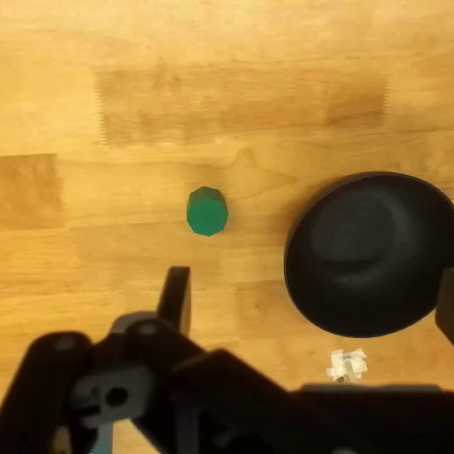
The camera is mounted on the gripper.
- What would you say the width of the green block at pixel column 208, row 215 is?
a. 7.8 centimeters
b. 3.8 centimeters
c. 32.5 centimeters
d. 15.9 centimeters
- b.
